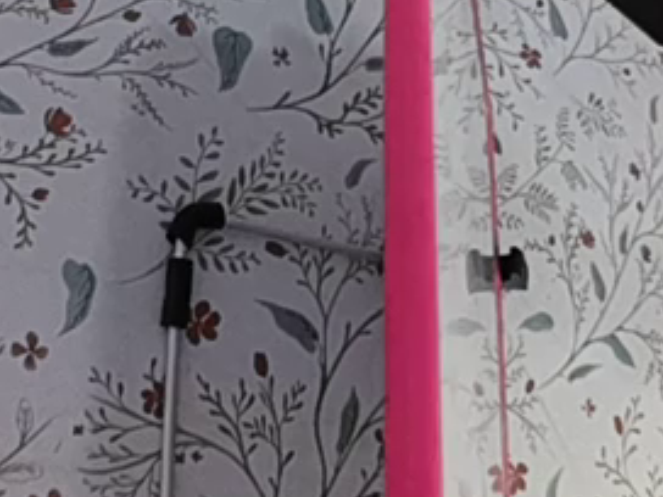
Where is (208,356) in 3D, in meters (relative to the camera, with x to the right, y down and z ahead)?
(-0.047, 0.042, 0.314)

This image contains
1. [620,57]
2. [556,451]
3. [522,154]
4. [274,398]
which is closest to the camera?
[274,398]

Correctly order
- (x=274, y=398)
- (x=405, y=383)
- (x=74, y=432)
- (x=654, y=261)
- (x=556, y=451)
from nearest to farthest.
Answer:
(x=405, y=383)
(x=74, y=432)
(x=274, y=398)
(x=556, y=451)
(x=654, y=261)

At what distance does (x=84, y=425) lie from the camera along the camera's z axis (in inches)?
11.00

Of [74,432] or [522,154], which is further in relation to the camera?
[522,154]

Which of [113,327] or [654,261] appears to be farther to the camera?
[654,261]

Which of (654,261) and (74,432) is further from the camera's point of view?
(654,261)

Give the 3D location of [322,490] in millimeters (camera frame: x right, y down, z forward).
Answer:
(-4, 97, 324)

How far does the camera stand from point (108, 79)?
1.058 ft

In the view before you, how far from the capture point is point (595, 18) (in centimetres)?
54.1

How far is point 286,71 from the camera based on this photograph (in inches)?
14.75

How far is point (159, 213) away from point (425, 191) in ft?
0.767

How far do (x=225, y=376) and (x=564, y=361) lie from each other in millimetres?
191

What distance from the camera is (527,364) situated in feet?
1.325

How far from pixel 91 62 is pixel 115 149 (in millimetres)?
38

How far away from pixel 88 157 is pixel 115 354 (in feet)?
0.247

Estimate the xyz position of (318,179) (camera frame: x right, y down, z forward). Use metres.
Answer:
(-0.006, -0.031, 0.368)

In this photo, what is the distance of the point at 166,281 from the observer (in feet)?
1.026

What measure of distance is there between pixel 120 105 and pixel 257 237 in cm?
7.7

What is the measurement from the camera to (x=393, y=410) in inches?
3.56

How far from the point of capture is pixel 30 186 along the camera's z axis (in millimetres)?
292

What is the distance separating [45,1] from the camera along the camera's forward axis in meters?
0.314

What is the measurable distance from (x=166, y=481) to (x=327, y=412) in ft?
0.250
